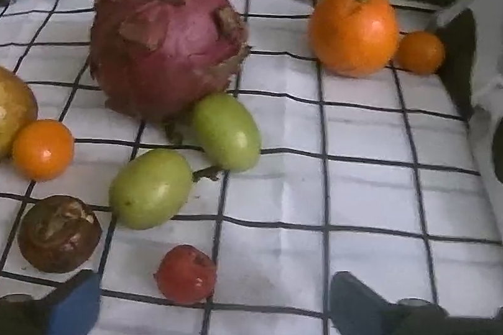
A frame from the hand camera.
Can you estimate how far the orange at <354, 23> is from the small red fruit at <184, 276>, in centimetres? about 15.4 cm
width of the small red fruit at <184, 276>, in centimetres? about 2.3 cm
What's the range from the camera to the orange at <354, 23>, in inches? about 9.0 in
